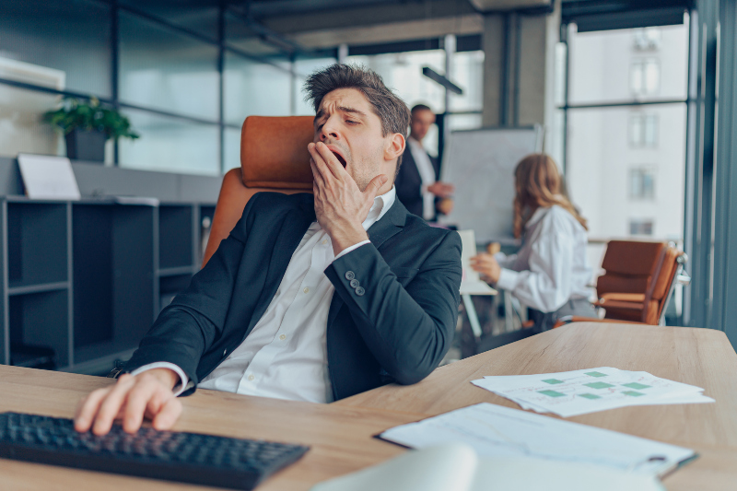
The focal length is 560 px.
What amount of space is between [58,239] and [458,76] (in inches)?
229

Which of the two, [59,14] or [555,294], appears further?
[59,14]

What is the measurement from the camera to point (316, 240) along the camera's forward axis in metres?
1.36

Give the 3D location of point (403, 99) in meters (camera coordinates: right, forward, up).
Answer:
(0.10, 1.57, 0.40)

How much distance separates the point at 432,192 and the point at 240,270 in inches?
125

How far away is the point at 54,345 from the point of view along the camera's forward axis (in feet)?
10.6

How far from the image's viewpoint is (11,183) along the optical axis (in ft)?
10.8

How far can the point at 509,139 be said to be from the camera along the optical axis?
562 centimetres

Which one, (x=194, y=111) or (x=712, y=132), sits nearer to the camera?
(x=712, y=132)

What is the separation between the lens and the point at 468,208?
5566 mm

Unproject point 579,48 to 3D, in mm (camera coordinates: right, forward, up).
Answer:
(2745, 7312, 2560)

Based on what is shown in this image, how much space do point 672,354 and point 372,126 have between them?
33.8 inches

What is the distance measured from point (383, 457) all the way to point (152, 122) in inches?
212

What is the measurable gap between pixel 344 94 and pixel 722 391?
1036mm

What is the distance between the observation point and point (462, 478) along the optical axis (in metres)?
0.43

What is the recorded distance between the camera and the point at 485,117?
22.0 feet

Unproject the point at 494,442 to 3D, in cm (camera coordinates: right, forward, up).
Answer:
(15, 65, -23)

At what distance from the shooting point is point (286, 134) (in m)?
1.64

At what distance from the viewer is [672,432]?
720mm

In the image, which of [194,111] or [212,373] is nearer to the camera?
[212,373]

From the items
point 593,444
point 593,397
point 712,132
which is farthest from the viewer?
point 712,132

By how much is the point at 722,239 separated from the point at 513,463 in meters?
2.79

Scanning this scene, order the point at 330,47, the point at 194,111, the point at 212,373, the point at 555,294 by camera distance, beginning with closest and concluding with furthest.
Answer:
the point at 212,373 < the point at 555,294 < the point at 194,111 < the point at 330,47
